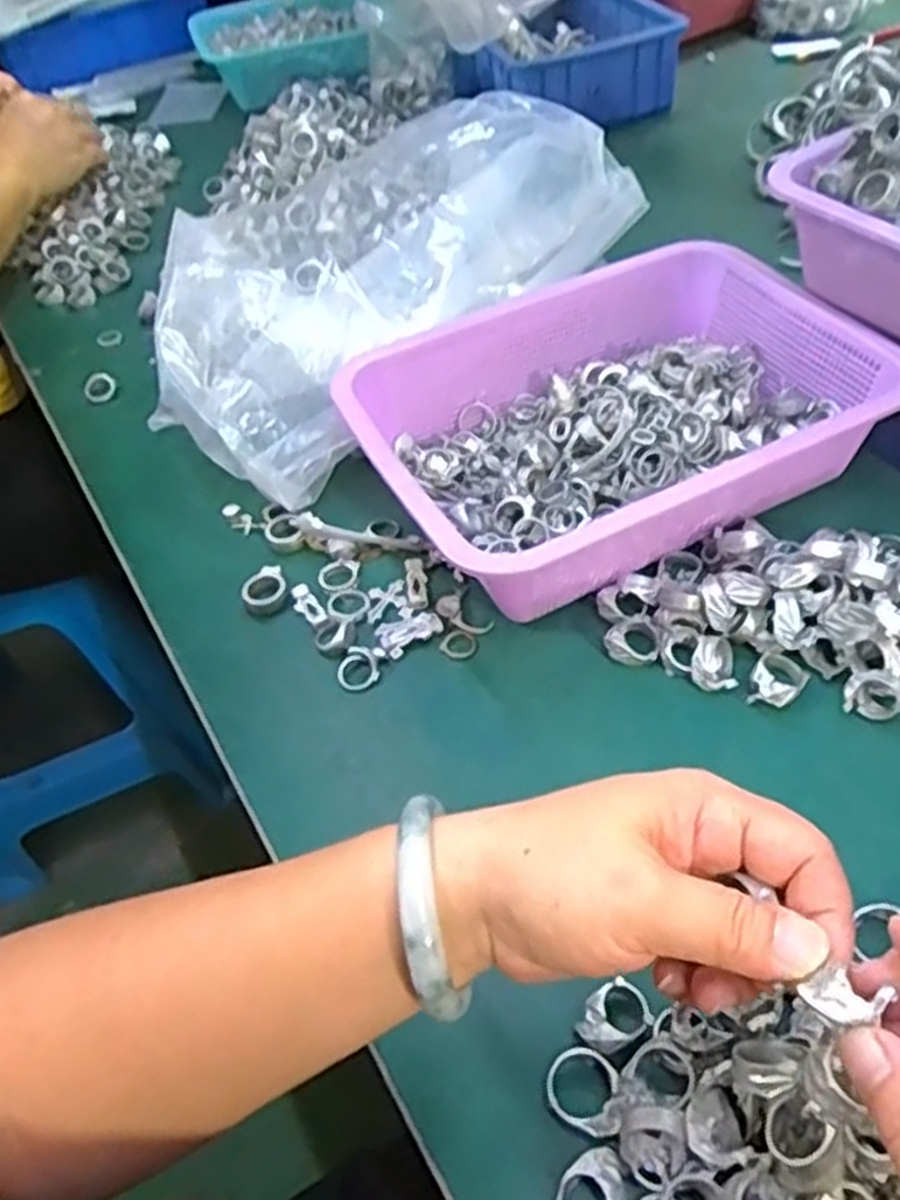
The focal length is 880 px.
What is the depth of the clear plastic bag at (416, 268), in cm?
64.1
